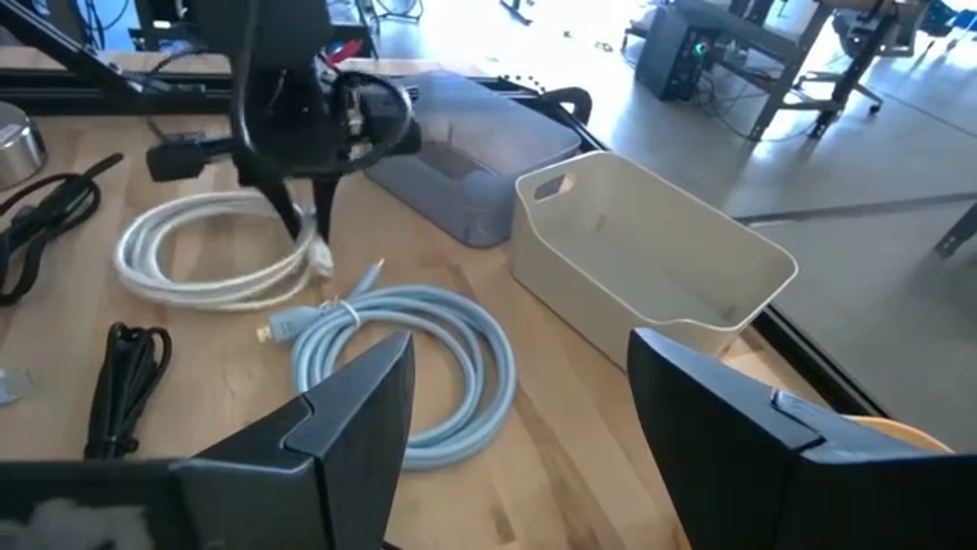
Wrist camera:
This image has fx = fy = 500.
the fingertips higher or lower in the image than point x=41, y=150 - lower
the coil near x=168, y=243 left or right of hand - left
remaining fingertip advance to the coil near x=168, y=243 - 28 cm
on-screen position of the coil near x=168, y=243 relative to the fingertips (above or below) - above
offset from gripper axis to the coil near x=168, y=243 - left: 26 cm, then down: 6 cm
